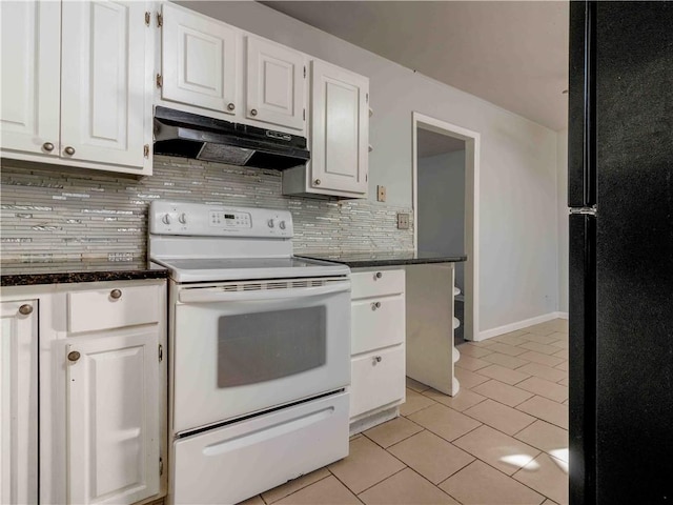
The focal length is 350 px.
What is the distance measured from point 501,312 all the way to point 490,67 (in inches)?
93.5

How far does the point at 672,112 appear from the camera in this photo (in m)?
0.41

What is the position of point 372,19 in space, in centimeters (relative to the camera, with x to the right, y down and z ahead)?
(23, -145, 217)

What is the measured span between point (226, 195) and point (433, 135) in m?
3.54

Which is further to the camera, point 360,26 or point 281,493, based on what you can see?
point 360,26

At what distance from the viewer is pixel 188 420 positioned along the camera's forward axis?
1218 millimetres

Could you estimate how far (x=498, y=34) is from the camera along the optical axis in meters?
2.34

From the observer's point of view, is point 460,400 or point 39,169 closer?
point 39,169

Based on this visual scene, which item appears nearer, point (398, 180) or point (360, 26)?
point (360, 26)

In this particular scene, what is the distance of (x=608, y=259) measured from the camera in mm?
488

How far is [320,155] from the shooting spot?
195 centimetres

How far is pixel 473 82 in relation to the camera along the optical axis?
305cm

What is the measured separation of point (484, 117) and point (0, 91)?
3576mm

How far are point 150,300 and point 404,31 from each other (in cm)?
223

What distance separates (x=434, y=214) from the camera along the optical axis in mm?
6039

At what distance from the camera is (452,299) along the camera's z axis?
7.37 feet

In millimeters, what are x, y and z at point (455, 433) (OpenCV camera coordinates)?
(630, 958, 1848)

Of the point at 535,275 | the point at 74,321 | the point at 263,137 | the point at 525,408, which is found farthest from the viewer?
the point at 535,275

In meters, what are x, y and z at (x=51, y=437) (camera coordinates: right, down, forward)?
(-0.89, 0.57, 1.09)

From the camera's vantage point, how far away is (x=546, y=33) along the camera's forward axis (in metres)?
2.33

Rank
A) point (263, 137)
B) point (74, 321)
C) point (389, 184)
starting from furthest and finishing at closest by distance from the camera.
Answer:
point (389, 184) → point (263, 137) → point (74, 321)

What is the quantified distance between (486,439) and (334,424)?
83 centimetres

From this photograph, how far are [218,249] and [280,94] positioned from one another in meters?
0.85
